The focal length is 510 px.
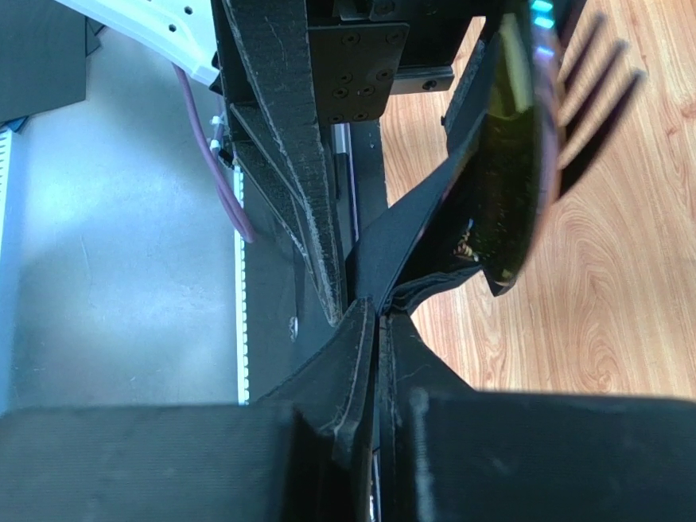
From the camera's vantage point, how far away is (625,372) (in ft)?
1.32

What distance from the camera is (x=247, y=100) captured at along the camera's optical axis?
0.558ft

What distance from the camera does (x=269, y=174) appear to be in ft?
0.60

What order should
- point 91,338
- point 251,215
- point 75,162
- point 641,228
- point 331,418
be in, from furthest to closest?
point 75,162 → point 91,338 → point 251,215 → point 641,228 → point 331,418

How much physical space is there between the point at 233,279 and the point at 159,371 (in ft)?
0.41

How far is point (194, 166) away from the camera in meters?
0.59

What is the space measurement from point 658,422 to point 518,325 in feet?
1.40

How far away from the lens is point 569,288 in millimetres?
428

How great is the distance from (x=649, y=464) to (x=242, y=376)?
50.8 cm

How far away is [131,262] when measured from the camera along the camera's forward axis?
59.2 centimetres

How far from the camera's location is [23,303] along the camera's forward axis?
63.9 centimetres

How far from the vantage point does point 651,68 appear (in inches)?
17.31

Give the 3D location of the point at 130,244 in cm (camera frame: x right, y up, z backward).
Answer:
(-24.7, 1.9, -59.9)

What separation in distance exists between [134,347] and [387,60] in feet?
1.61

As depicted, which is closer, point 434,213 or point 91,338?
point 434,213

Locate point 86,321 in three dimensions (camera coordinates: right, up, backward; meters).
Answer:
(-0.297, -0.069, -0.599)

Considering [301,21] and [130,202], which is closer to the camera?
[301,21]

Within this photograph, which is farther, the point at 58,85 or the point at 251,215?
the point at 58,85

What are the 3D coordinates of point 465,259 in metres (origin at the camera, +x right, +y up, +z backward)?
(0.032, 0.001, -0.139)

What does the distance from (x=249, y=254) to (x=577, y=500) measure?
522 mm

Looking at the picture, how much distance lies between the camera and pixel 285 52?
131mm

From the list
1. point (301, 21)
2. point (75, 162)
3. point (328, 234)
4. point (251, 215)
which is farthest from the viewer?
point (75, 162)
